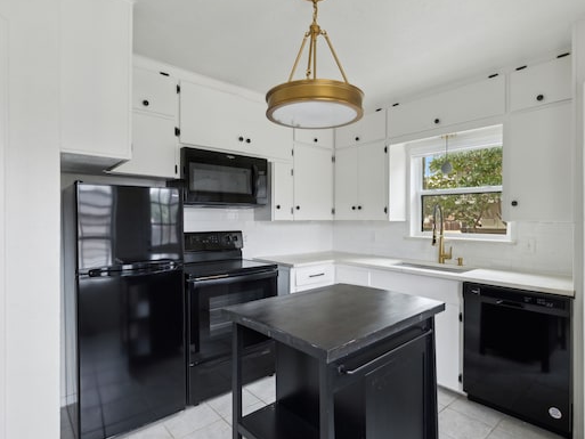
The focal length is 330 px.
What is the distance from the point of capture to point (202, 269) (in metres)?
2.60

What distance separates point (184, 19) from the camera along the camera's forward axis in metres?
2.01

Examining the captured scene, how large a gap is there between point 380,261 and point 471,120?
1.50m

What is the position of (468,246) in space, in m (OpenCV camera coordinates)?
(1.63, 0.25, 3.01)

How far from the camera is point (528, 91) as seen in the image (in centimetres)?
237

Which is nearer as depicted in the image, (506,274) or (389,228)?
(506,274)

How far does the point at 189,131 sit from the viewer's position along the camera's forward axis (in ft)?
8.89

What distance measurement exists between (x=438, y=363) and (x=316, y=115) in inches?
89.2

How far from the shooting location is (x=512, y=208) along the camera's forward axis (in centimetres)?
245

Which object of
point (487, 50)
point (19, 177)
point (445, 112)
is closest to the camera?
point (19, 177)

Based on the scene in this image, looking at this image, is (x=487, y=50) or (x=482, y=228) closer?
(x=487, y=50)

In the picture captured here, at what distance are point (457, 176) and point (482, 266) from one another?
0.88m

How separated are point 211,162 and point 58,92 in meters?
1.30

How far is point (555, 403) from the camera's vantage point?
6.57 ft

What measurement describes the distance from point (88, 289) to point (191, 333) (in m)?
0.76

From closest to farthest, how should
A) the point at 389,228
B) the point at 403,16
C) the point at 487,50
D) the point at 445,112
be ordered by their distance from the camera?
the point at 403,16, the point at 487,50, the point at 445,112, the point at 389,228

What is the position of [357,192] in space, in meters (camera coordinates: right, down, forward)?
(0.73, -0.30, 3.65)

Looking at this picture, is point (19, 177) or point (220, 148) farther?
point (220, 148)

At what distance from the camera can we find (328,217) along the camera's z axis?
12.6 feet

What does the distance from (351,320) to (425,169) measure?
2.56m

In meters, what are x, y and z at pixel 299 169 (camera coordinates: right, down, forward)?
(0.08, -0.54, 3.53)

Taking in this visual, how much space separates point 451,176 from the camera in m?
3.20

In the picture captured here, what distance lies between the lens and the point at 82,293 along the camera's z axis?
1948 mm
